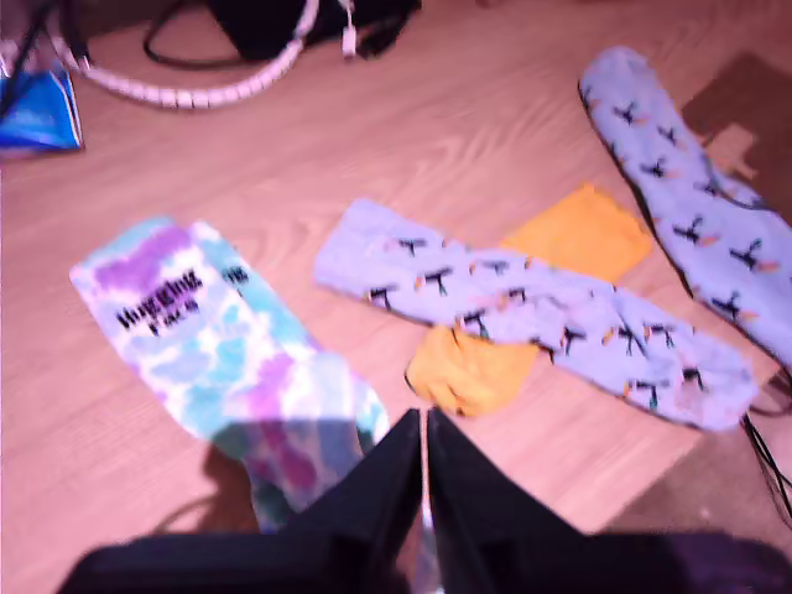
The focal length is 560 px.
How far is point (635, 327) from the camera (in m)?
0.384
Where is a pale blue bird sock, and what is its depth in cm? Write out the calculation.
Location: (533, 308)
Endpoints: (333, 233), (755, 396)
Apparent span = √((755 - 333)² + (396 - 233)²) = 452 px
True span ≈ 29.8 cm
Depth = focal length · true span / apparent span = 560 · 29.8 / 452 = 36.9 cm
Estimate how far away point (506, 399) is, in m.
0.343
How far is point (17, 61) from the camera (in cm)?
41.2
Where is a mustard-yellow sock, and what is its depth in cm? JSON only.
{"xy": [478, 369], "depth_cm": 35.0}
